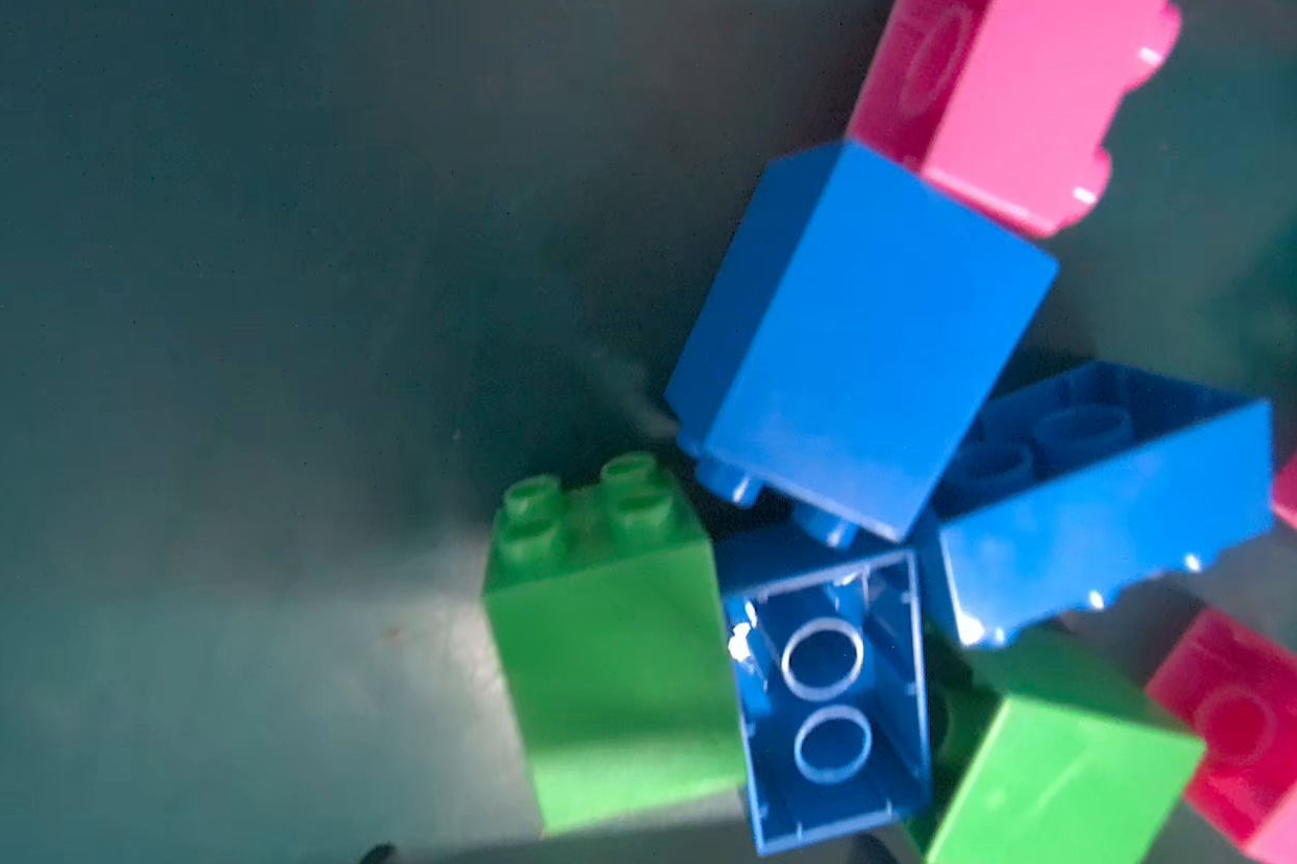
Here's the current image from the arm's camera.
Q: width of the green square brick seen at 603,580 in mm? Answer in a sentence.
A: My estimate is 31 mm.
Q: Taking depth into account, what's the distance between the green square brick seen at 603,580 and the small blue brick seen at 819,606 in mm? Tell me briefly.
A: Somewhere around 37 mm.
